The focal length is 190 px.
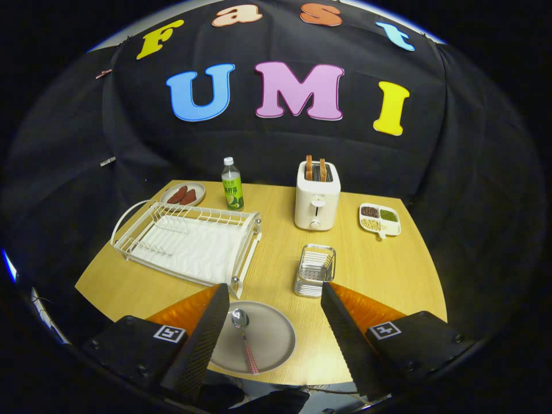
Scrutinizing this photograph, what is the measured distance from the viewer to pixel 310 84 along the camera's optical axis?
1.858ft

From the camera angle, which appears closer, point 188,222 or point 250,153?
point 188,222

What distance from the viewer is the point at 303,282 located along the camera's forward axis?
1.093 feet

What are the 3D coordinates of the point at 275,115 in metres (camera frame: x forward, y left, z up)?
(0.672, 0.001, 0.418)

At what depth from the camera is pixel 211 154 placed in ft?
2.643

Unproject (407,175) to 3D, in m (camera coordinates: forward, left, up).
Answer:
(0.763, -0.657, 0.188)

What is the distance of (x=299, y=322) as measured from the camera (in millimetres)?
312

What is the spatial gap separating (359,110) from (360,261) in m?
0.646

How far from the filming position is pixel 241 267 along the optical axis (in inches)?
17.73

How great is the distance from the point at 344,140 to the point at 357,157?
10.9 cm

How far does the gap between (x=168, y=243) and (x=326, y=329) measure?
50.8cm

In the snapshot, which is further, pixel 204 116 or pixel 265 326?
pixel 204 116

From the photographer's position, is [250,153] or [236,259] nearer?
[236,259]

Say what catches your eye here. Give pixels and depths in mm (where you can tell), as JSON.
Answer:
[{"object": "grey round plate", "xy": [265, 336], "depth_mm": 283}, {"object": "small metal mesh basket", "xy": [315, 271]}, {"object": "white wire dish rack", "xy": [187, 242]}, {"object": "divided snack tray", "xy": [379, 219], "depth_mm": 574}, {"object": "white toaster", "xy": [317, 198], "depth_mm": 488}, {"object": "green bottle", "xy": [232, 185], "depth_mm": 578}]

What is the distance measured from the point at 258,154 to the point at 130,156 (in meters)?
0.760

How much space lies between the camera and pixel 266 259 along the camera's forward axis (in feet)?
1.549

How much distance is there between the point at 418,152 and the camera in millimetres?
672

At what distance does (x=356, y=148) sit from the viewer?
724mm
